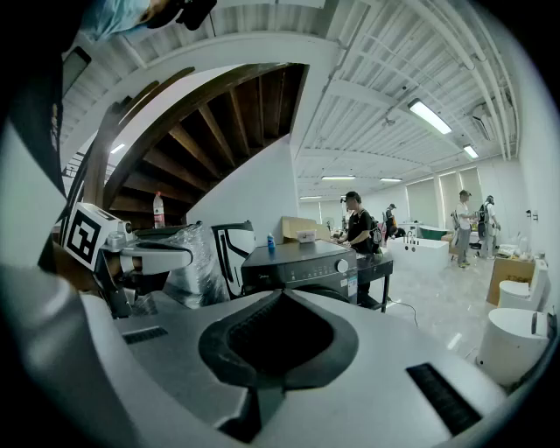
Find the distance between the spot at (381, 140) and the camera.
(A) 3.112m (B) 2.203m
B

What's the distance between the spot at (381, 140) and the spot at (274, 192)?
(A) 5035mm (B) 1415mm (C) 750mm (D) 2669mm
D

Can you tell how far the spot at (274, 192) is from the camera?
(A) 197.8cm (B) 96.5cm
A

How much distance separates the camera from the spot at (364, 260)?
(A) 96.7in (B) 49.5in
B

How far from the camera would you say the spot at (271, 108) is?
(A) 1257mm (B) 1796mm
A

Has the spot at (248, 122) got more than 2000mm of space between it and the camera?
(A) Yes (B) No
B

